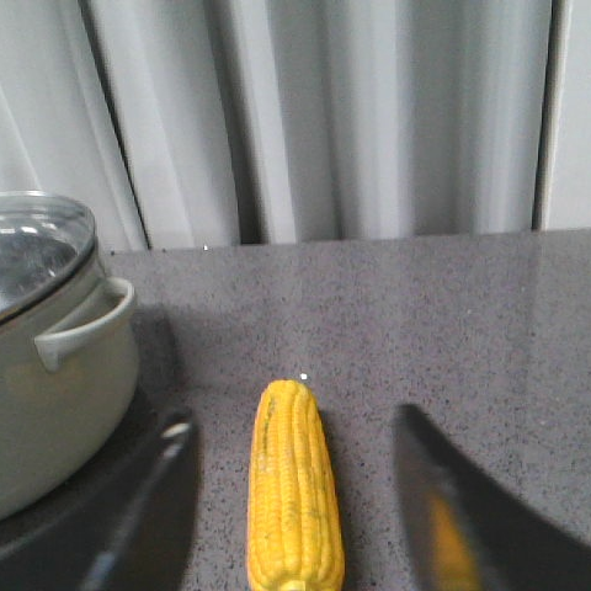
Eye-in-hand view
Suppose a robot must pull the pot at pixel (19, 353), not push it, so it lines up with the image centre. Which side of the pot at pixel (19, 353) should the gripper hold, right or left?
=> Right.
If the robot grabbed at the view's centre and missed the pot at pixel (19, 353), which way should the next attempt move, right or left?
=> Left.
